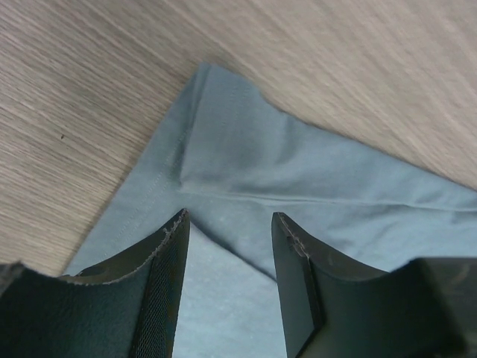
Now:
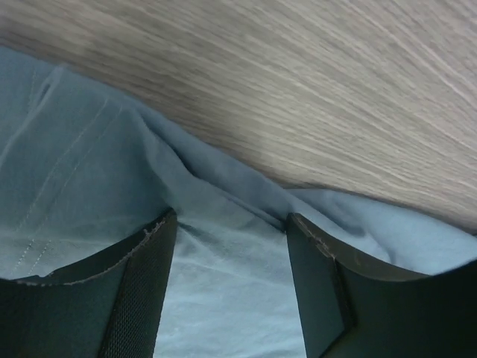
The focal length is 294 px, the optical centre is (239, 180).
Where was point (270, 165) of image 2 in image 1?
hidden
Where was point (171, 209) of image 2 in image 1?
moved
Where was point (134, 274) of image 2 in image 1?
on the gripper
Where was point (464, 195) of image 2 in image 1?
hidden
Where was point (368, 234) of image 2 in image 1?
hidden
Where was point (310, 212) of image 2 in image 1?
hidden
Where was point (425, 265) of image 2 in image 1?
hidden
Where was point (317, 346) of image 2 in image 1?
on the gripper
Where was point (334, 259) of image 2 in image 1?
on the gripper
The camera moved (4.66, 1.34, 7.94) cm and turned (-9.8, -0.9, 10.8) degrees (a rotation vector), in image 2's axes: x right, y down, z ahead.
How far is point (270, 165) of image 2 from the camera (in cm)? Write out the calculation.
Same point in image 1: hidden, so can't triangulate
Estimated depth: about 16.0 cm
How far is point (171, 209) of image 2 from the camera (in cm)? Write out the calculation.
Same point in image 1: it moved, so can't triangulate
Estimated depth: about 14.3 cm
